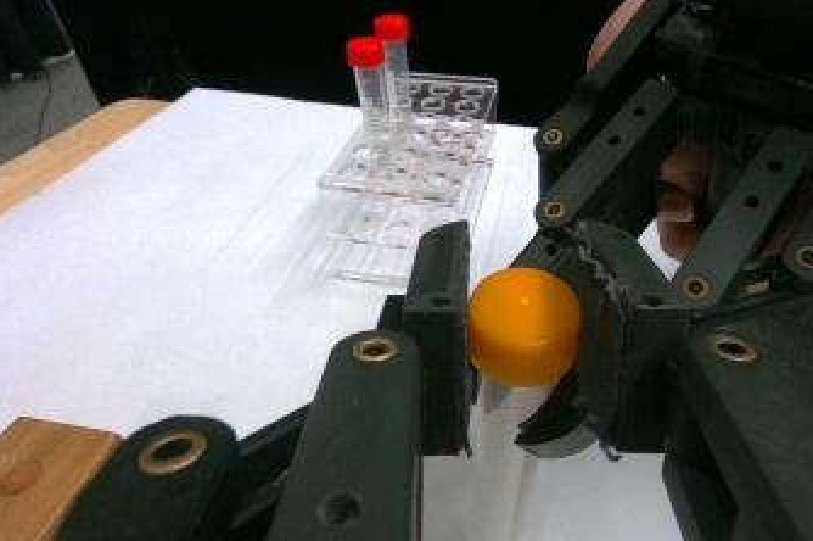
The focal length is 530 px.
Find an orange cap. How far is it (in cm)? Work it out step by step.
Pixel: (524, 303)
Edge pixels: (524, 269), (524, 386)
Apparent span = 386 - 269 = 117 px
Actual span: about 2.1 cm
Depth = focal length * actual span / apparent span = 530 * 2.1 / 117 = 9.5 cm
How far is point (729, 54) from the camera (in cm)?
12.6
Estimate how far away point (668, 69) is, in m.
0.14
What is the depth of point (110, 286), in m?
0.33
